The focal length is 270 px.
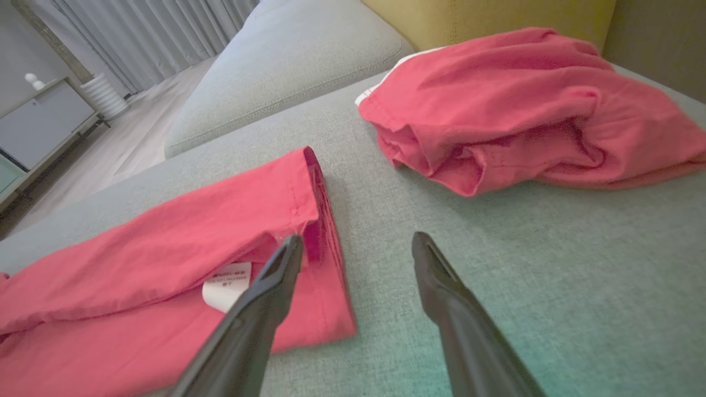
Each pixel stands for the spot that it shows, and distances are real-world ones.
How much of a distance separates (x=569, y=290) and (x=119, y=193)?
1.387 ft

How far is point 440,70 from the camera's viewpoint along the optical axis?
0.559 feet

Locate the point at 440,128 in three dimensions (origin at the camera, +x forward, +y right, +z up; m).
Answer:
(0.123, 0.040, 0.042)

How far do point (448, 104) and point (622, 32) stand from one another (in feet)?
1.792

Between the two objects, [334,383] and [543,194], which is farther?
[543,194]

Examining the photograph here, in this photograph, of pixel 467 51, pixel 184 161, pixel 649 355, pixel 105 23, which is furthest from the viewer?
pixel 105 23

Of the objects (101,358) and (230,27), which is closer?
(101,358)

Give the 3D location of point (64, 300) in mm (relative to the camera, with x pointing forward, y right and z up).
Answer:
(177, -198, -55)

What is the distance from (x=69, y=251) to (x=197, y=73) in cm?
321.8

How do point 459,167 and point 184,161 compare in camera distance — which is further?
point 184,161

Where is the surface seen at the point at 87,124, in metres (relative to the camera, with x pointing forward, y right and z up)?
(2.219, -2.268, 0.815)

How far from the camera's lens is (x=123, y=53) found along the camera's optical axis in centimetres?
291.7

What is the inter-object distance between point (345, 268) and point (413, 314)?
44mm

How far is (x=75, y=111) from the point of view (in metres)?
2.148

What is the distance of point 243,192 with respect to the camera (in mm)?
190

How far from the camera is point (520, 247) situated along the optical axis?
133 mm

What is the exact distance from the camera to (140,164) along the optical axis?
4.881ft

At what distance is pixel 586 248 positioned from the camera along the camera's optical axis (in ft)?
0.408

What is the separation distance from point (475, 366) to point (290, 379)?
0.311 feet

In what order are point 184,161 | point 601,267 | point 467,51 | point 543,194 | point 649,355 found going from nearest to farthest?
point 649,355 < point 601,267 < point 543,194 < point 467,51 < point 184,161

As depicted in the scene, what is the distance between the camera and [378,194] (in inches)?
7.12

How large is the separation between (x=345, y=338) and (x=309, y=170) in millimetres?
113

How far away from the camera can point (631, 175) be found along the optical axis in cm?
12.5
